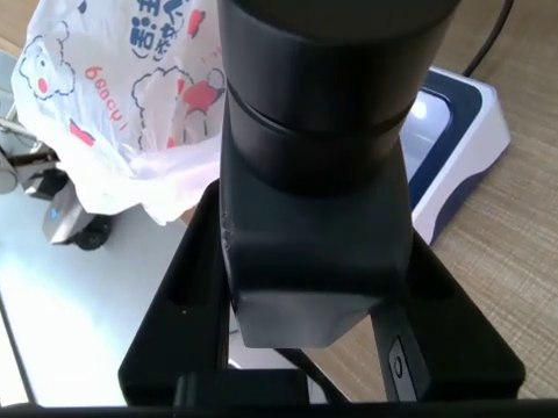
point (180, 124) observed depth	42.2 centimetres.
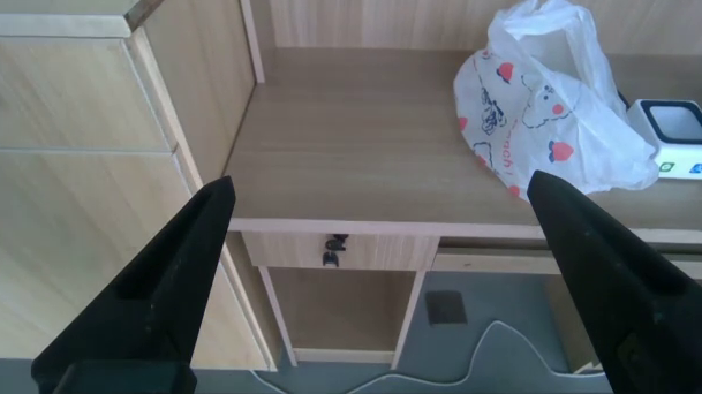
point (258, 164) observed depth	54.4 centimetres.
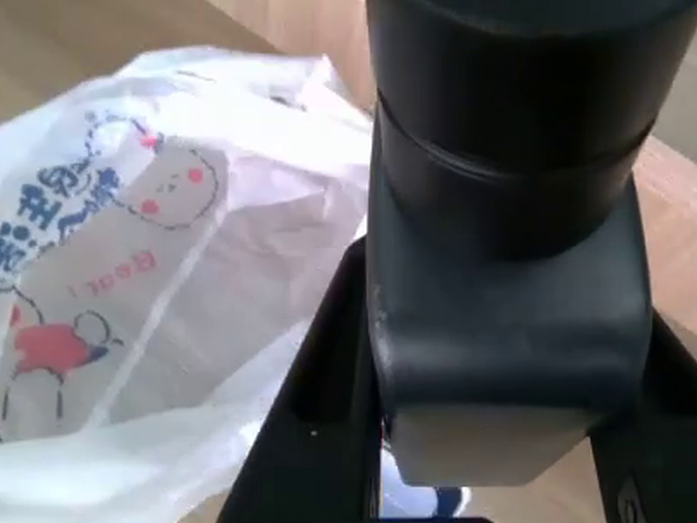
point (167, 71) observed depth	34.5 centimetres.
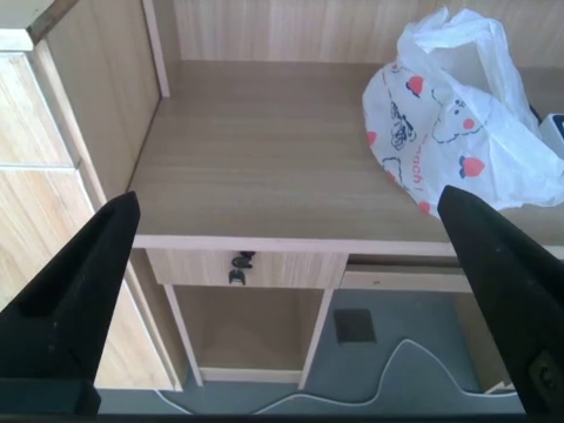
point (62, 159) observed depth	38.1 centimetres.
